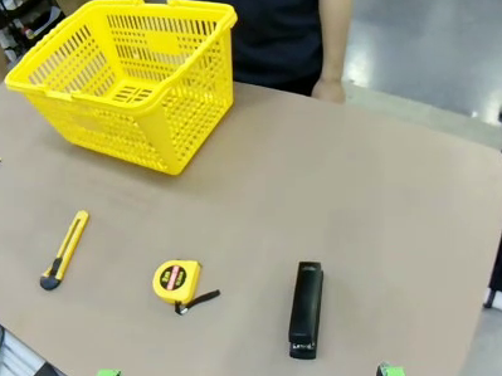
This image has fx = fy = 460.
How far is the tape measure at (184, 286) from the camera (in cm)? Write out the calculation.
Real size: about 6.8 cm
Edges: (171, 261), (194, 304)
Size in pixels = sqrt((194 - 171)^2 + (304 - 261)^2) = 49 px
Depth = focal length * real size / size in pixels = 460 * 6.8 / 49 = 63.8 cm
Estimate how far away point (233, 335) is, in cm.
57.5
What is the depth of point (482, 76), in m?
2.021
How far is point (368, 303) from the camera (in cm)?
56.3
